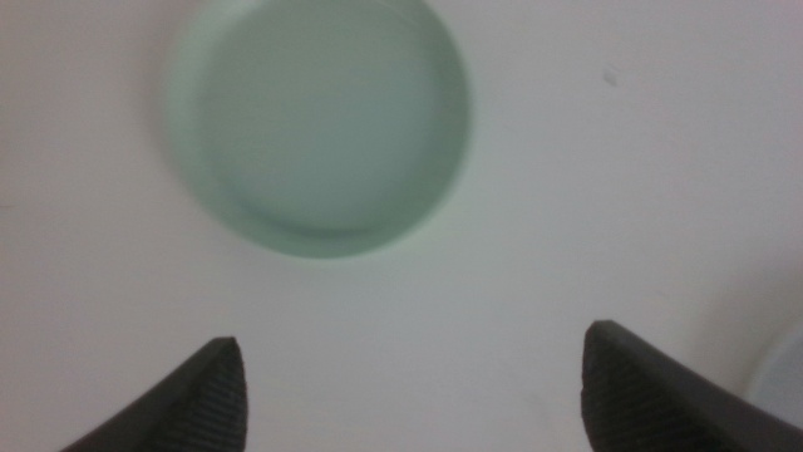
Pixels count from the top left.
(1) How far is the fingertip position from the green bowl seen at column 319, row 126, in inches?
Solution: ~10.5 in
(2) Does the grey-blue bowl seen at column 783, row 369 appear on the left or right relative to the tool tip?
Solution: right
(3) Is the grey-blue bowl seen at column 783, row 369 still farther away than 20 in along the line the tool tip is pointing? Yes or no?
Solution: no
